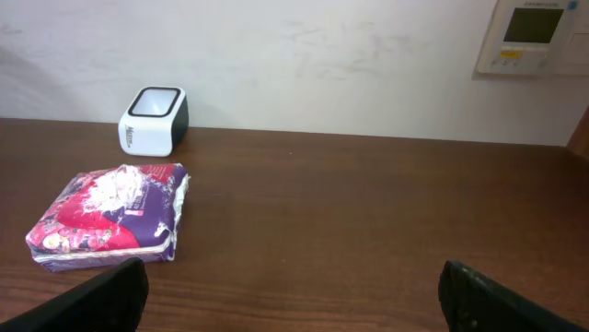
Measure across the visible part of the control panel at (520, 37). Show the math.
True size ≈ 14.1 cm
Endpoints: (486, 37), (567, 37)
Size in pixels = 567 - 486 = 81 px
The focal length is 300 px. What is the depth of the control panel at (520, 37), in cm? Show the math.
Distance = focal length × true size / size in pixels = 300 × 14.1 / 81 = 52.2 cm
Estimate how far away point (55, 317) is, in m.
0.061
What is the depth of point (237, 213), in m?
0.389
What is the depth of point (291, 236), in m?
0.355
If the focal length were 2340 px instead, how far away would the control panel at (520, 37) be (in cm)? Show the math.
Distance = focal length × true size / size in pixels = 2340 × 14.1 / 81 = 407.3 cm
